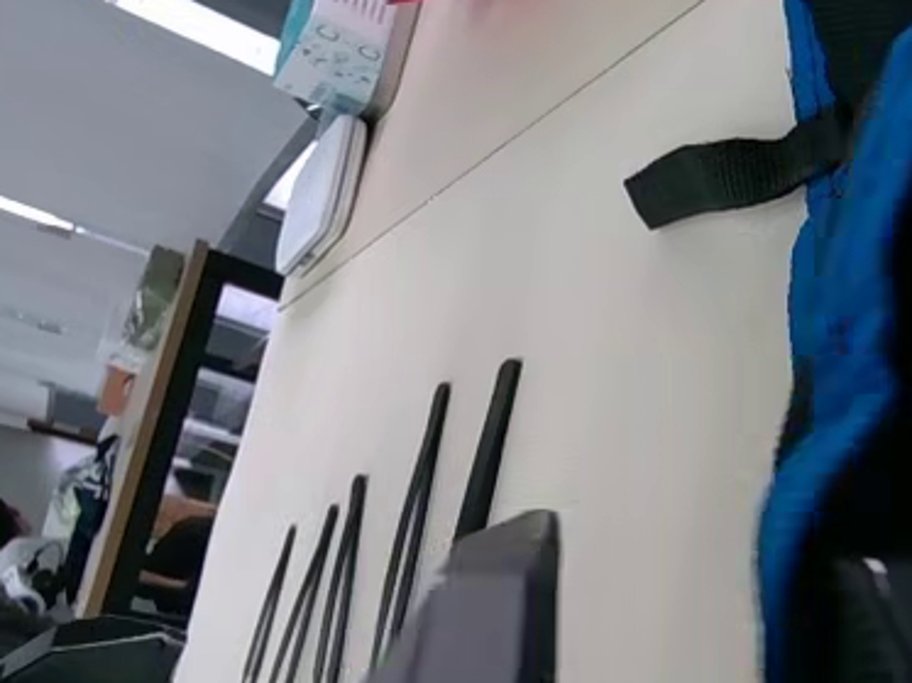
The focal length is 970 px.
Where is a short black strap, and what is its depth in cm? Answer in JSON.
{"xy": [739, 172], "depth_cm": 20.0}
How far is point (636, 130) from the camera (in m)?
0.267
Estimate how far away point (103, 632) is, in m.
0.217
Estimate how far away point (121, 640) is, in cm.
21.7
